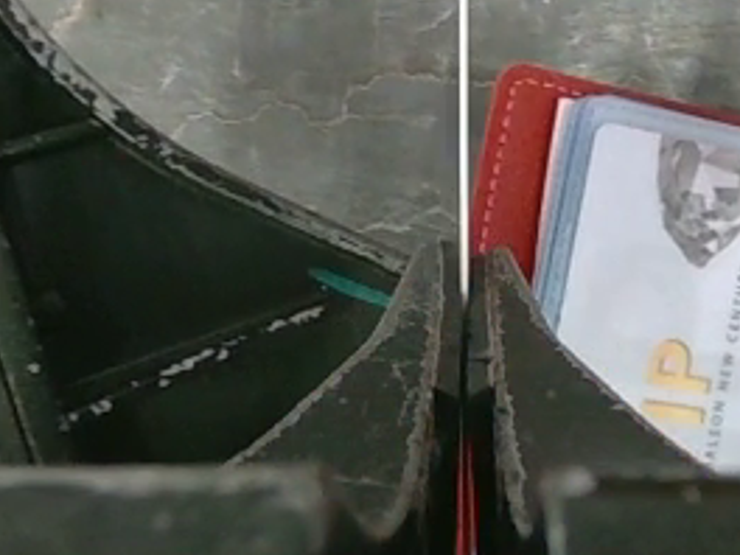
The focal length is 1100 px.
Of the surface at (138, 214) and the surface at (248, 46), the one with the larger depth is the surface at (248, 46).
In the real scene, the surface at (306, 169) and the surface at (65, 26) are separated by 8.8cm, point to point.
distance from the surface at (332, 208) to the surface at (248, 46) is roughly 4.8cm
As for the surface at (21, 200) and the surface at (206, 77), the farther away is the surface at (206, 77).
